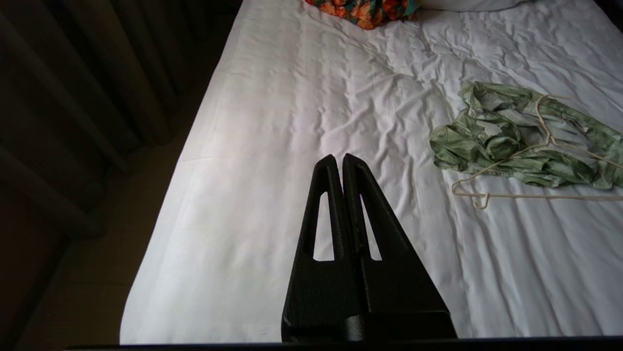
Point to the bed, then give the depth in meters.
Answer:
(273, 161), 0.638 meters

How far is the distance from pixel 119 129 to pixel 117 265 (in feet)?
1.66

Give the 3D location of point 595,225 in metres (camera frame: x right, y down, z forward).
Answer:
(0.505, 0.082, 0.550)

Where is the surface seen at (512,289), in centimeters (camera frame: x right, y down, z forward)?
(31.8, 17.4, 49.1)

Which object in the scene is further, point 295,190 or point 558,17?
point 558,17

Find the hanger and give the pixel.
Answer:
(531, 197)

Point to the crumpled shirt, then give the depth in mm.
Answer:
(516, 142), 591 mm

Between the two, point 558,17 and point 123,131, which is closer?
point 558,17

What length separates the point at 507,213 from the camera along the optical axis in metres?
0.57

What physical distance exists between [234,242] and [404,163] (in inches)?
14.54

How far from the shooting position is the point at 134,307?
18.87 inches

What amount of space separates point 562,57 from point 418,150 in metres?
0.55

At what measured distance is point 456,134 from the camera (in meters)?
0.61

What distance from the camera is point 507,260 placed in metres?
0.52

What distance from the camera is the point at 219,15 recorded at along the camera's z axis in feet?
6.60

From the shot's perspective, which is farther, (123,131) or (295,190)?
(123,131)

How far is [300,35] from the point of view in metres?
0.91

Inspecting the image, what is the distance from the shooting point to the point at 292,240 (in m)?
0.54

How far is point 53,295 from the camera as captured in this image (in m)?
1.03

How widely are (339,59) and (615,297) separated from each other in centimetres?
73.9
